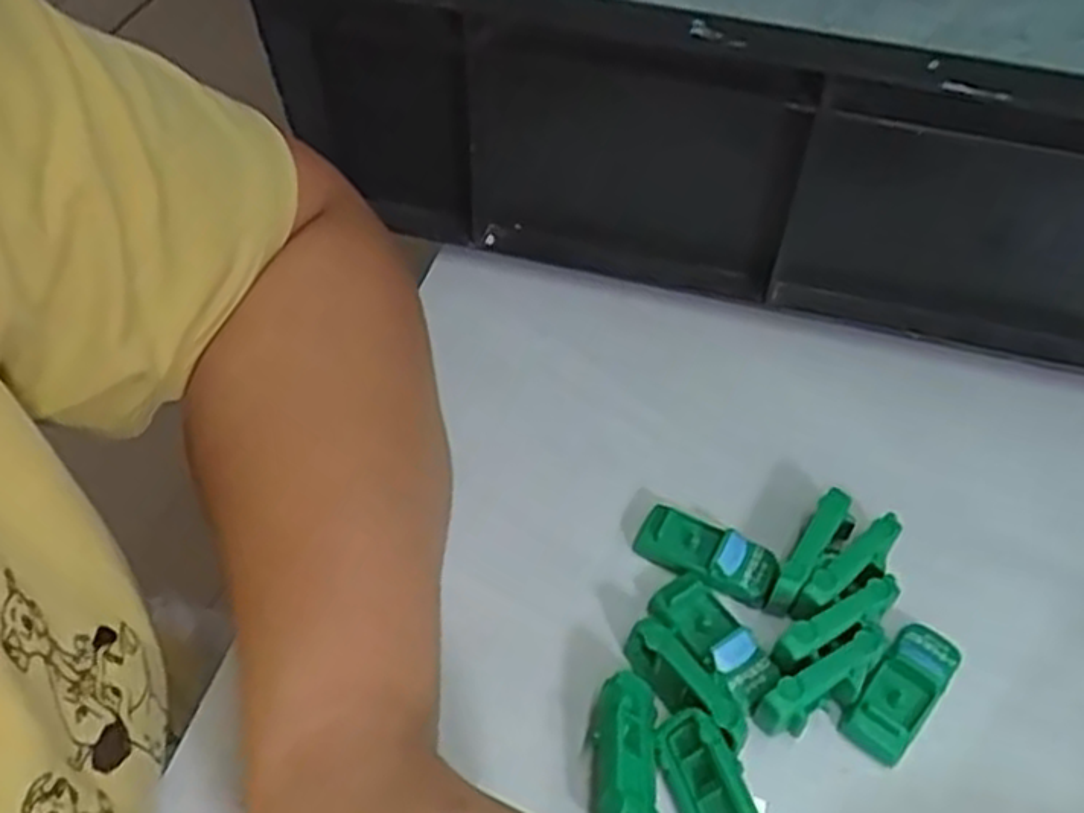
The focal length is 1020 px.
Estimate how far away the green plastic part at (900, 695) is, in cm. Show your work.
Endpoints: (938, 633), (861, 749)
Real size ~ 4.3 cm
Size in pixels = sqrt((938 - 861)**2 + (749 - 633)**2) = 139 px
Distance from the camera = focal length * real size / size in pixels = 1020 * 4.3 / 139 = 31.6 cm
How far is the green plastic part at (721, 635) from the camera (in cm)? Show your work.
Endpoints: (664, 585), (770, 689)
Real size ~ 4.6 cm
Size in pixels = sqrt((770 - 664)**2 + (689 - 585)**2) = 148 px
Distance from the camera = focal length * real size / size in pixels = 1020 * 4.6 / 148 = 31.7 cm
